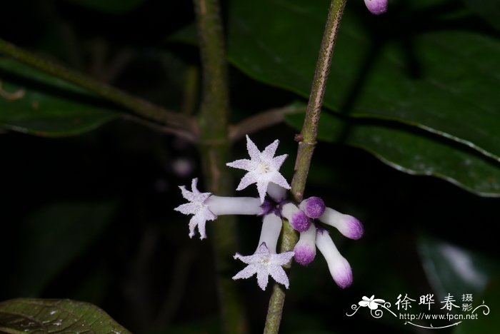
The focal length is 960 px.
(1) How long is the purple-tipped flower bud at <333, 259> from one end to the other? I need it in cm.
Solution: around 1.1 centimetres
(2) The slender flower tube at <213, 207> — how long is it? I need it in cm.
Solution: I make the slender flower tube at <213, 207> about 1.5 centimetres.
(3) Teleop here, how wide is the flower cluster at <274, 220> so I can set the jaws? I need it in cm.
Solution: 3.0 centimetres or so.
(4) Do you know how wide the star-shaped flower at <261, 168> is? I need it in cm.
Solution: Roughly 1.1 centimetres.
(5) I'm curious how wide the purple-tipped flower bud at <333, 259> is. I need it in cm.
Solution: Around 0.3 centimetres across.
(6) depth from camera for the flower cluster at <274, 220>
I need it in cm.
Solution: That's 16.0 centimetres.
